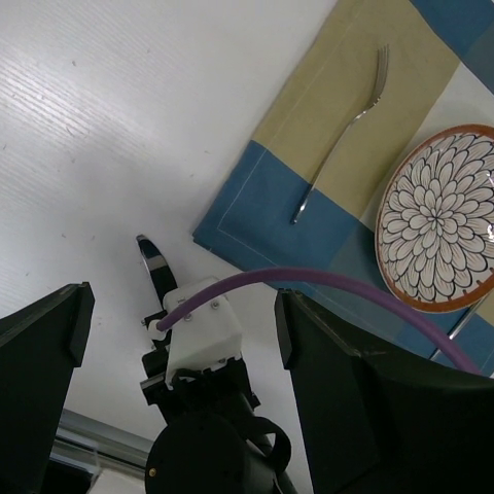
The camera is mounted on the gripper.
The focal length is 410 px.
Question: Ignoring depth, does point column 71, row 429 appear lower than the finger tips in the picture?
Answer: yes

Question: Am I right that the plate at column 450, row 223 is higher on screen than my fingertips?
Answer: yes

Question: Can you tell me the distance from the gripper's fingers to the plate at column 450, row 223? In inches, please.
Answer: 17

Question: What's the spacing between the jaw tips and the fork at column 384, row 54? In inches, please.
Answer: 15

